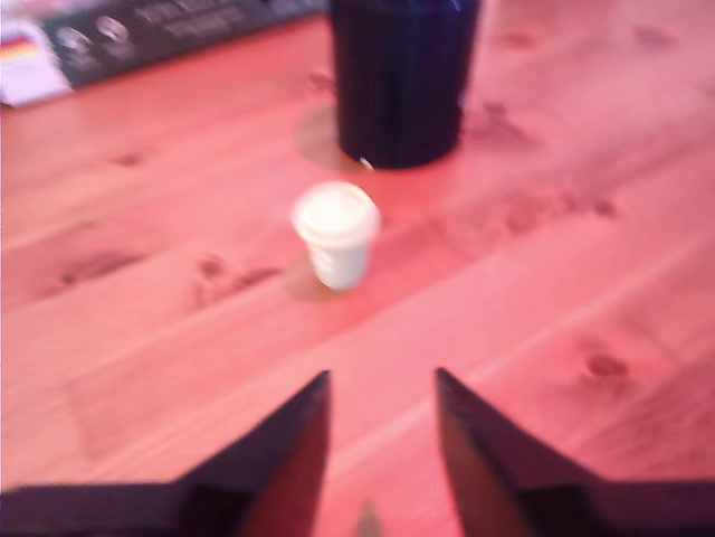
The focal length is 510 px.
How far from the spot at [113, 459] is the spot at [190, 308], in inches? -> 2.9 in.
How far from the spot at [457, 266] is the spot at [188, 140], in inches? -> 7.7 in.
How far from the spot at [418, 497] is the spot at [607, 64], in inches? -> 13.7 in.
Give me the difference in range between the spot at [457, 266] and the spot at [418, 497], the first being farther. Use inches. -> 2.8 in.
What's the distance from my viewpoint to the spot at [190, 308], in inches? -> 9.5 in.
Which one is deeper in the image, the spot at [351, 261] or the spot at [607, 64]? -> The spot at [607, 64].
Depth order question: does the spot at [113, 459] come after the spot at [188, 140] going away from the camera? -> No.
